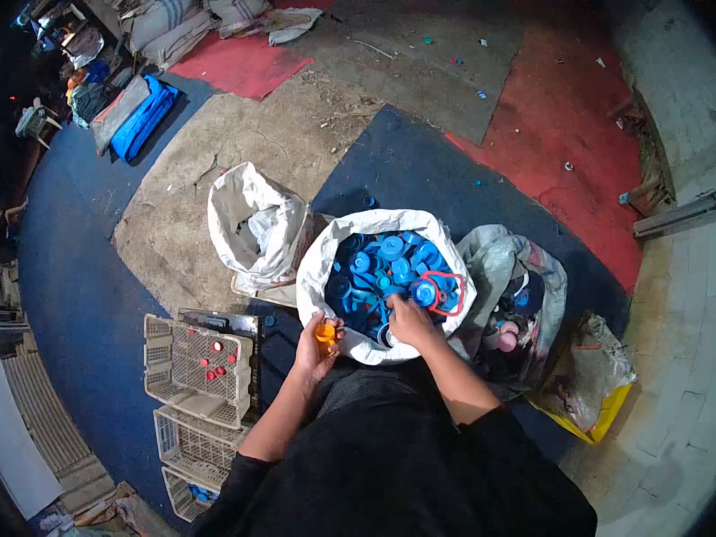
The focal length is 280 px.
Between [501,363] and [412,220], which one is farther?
[501,363]

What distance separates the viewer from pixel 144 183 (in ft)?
4.780

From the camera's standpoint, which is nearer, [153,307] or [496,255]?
[496,255]

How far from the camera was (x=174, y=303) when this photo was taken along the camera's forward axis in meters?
1.440

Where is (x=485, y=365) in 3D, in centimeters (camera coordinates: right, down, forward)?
(40.2, 30.7, 76.2)

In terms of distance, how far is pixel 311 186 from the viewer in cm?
147.8

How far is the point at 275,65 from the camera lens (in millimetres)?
1540

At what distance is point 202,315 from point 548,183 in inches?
86.68

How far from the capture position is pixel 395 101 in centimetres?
158.2

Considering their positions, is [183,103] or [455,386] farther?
[183,103]

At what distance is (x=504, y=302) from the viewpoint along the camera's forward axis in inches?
30.91

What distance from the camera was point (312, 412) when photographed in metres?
0.466

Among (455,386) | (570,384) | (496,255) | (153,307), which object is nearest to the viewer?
(455,386)

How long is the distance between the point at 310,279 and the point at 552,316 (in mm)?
767

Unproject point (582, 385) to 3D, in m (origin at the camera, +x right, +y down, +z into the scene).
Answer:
(0.895, 0.465, 0.741)

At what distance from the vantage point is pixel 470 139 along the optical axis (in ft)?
5.057

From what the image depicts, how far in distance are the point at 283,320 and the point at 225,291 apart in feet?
1.233

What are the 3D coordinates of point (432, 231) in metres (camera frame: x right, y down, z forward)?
(0.161, -0.080, 0.575)

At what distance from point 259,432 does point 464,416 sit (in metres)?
0.355

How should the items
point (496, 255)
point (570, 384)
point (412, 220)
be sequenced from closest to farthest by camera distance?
point (412, 220)
point (496, 255)
point (570, 384)

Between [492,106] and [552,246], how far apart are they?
1.138 m

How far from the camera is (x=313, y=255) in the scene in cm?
57.5

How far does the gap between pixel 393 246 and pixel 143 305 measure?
68.72 inches
